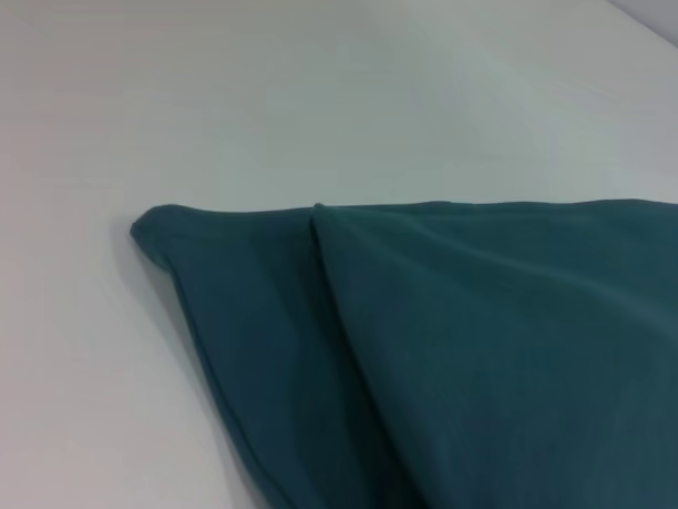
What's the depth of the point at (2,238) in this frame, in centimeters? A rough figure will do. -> Approx. 27 cm.
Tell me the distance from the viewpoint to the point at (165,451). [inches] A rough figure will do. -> Approx. 8 in.
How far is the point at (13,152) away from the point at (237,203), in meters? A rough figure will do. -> Approx. 0.10 m.
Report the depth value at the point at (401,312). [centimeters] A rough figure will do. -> Approx. 28 cm.
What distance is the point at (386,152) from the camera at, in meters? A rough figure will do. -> Approx. 0.43 m.
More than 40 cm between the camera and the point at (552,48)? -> Yes.
